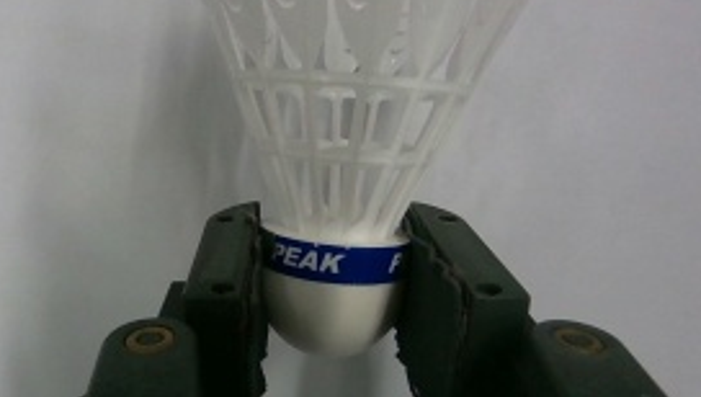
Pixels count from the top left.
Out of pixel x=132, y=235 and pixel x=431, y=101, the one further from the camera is pixel x=132, y=235.
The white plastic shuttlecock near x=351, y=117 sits 0.082 m from the camera.
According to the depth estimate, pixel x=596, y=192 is 0.138 m from the camera.
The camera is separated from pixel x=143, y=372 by 0.062 m.
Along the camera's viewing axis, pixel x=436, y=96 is 0.082 m out.
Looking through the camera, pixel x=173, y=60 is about 0.139 m away.
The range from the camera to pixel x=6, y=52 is 0.137 m.
